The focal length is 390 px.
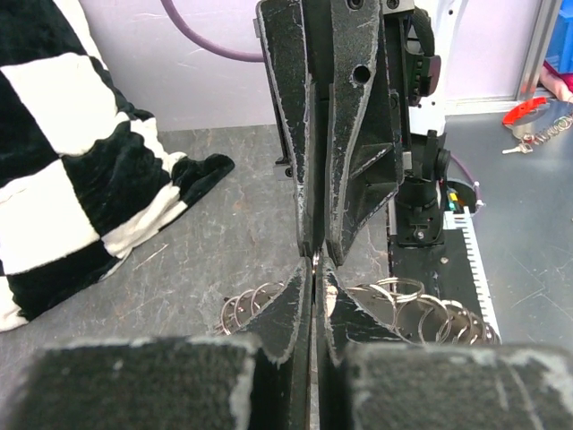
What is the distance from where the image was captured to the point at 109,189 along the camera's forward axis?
60.6 cm

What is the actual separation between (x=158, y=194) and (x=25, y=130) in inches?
7.93

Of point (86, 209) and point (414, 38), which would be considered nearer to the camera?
point (414, 38)

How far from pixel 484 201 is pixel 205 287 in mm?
466

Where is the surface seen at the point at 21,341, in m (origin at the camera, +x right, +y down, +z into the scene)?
(-0.383, 0.184, 0.592)

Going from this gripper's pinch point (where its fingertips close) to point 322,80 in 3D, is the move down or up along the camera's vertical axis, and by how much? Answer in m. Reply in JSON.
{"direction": "up", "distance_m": 0.080}

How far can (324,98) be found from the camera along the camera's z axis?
175mm

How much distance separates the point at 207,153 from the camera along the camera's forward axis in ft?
2.773

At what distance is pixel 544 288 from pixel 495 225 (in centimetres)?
12.1

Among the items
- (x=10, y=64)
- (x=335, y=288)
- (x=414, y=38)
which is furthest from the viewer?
(x=10, y=64)

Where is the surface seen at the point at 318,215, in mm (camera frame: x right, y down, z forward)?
(13, 0, 155)

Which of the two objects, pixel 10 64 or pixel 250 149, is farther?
pixel 250 149

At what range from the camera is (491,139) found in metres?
0.710

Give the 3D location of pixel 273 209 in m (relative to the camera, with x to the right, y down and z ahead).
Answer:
(-0.022, -0.010, 0.690)

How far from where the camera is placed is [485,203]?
0.604 m

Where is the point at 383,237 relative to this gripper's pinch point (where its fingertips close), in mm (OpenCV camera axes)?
(142, 17, 450)

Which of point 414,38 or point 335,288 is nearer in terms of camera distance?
point 335,288

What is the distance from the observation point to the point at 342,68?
0.536ft

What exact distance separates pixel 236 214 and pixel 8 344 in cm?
38.2

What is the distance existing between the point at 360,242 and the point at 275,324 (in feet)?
1.743

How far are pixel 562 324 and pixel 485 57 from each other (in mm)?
544

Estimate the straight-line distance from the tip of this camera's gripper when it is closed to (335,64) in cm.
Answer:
8.6

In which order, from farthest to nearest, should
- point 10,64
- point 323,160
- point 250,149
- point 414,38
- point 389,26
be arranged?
point 250,149, point 10,64, point 414,38, point 389,26, point 323,160

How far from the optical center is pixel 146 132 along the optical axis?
0.711m

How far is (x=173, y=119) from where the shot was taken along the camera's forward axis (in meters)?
0.952

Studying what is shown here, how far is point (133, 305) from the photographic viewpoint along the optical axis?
1.968 ft

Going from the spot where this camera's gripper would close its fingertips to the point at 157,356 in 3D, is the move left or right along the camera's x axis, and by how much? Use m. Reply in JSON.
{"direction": "left", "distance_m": 0.022}
